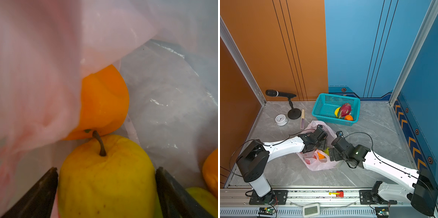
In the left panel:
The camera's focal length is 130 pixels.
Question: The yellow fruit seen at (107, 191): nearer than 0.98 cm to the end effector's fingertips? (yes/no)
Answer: No

